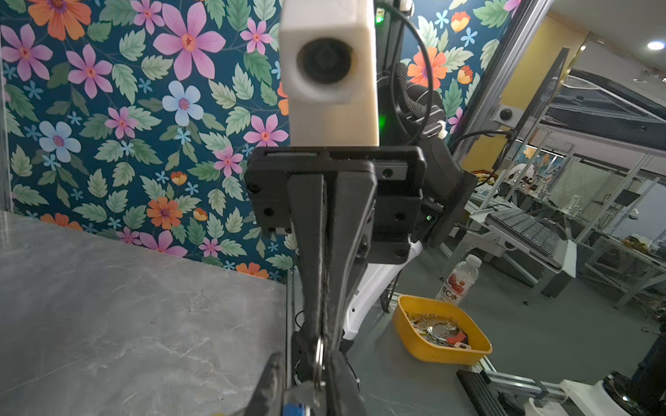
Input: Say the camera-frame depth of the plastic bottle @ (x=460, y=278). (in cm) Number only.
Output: 89.8
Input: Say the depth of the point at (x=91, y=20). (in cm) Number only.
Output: 51.0
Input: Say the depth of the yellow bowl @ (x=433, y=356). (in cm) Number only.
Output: 69.2
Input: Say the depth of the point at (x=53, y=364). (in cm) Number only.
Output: 37.4
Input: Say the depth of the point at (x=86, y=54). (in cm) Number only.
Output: 52.9
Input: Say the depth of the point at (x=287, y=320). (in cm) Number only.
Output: 63.8
